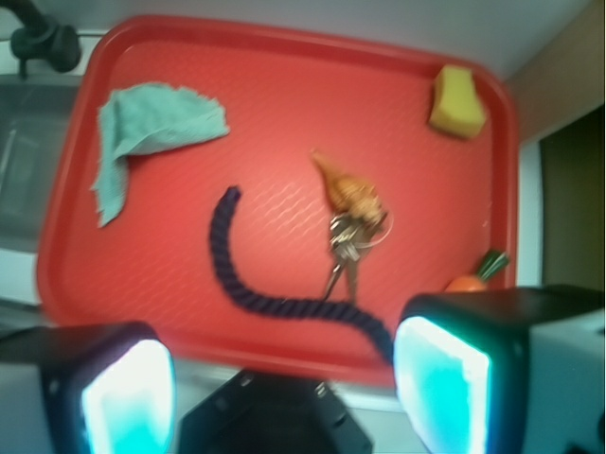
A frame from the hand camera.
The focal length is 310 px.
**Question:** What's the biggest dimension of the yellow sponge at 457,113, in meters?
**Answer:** 0.062m

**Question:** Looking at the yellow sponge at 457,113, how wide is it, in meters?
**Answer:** 0.042m

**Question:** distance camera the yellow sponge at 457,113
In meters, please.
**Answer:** 0.269m

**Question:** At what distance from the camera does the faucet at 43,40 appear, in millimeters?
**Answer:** 248mm

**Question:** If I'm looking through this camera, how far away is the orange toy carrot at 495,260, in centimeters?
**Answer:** 25.5cm

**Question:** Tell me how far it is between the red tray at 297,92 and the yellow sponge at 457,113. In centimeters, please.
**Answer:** 14.6cm

